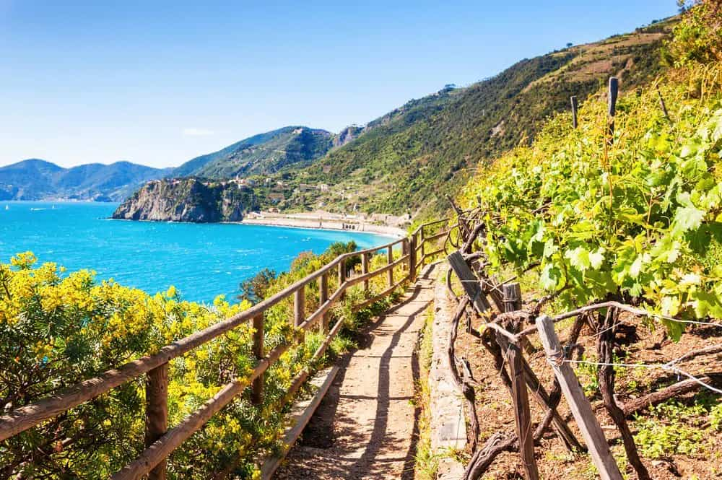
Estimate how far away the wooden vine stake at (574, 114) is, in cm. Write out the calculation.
Edge pixels: (573, 95), (576, 128)
Actual size ≈ 39.0 cm
Size in the image = √((576 - 573)² + (128 - 95)²) = 33 px
Focal length ≈ 490 px
Distance = focal length × actual size / size in the image = 490 × 39.0 / 33 = 579.1 cm
